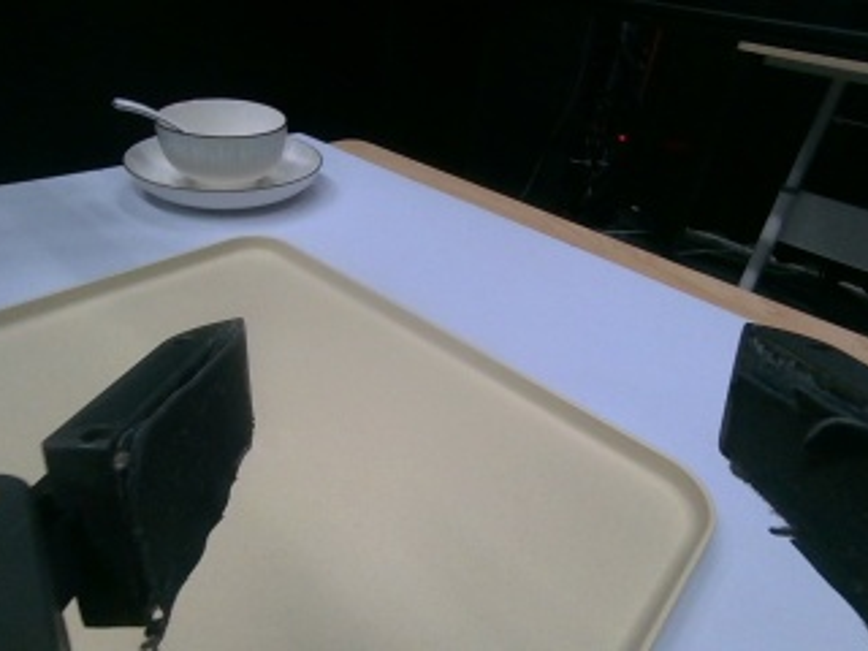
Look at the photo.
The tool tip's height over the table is 0.152 m.
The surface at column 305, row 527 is 0.000 m above the table.
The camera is 0.216 m above the table.
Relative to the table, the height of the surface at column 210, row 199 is 0.017 m.
